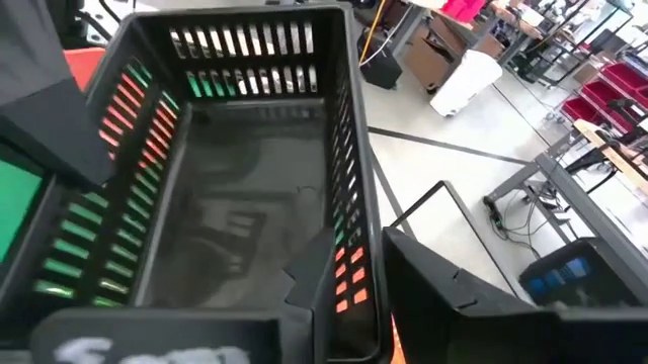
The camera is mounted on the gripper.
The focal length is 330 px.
Question: How much should the claw move across and up or down to aim at the basket @ 226,97?
a: 8.8 cm left, 3.0 cm up
b: 8.8 cm right, 3.0 cm up
c: 8.8 cm left, 3.0 cm down
d: 8.8 cm right, 3.0 cm down
Answer: a

Question: In the approach direction, what's the distance between the fingertips and the basket @ 226,97?
a: 77.2 cm
b: 35.5 cm
c: 16.3 cm
d: 7.5 cm
Answer: c

